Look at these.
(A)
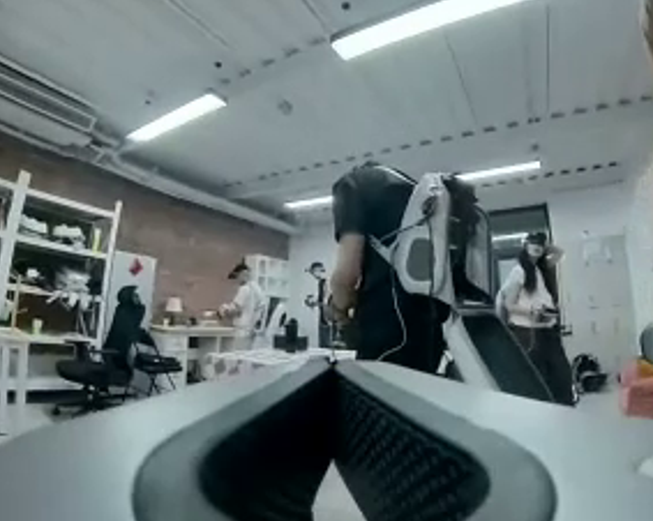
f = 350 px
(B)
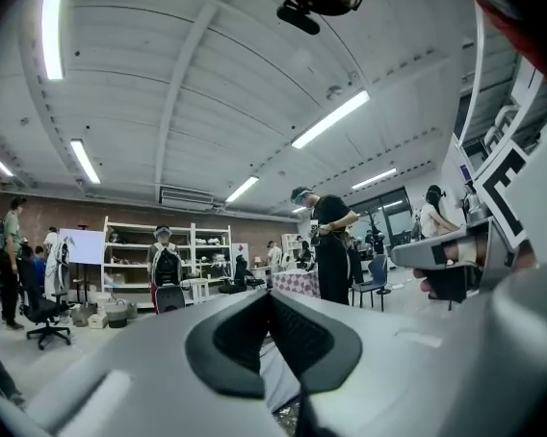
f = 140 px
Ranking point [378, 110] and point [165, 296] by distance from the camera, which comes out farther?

The farther one is point [378, 110].

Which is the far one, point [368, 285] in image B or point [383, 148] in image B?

Looks like point [383, 148] in image B.

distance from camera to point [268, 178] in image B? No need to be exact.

Estimated at 3.4 m.

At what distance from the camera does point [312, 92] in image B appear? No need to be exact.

I'd say 1.5 m.

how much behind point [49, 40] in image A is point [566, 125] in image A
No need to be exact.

Point [566, 125] in image A sits 1.1 m further back.

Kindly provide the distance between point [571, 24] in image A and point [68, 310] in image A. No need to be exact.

~4.9 m

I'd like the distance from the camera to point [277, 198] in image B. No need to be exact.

Depth: 4.7 m.

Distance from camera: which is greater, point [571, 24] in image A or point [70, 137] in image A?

The farther one is point [70, 137] in image A.

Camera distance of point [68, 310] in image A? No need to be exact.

The camera is 3.0 m from point [68, 310] in image A.

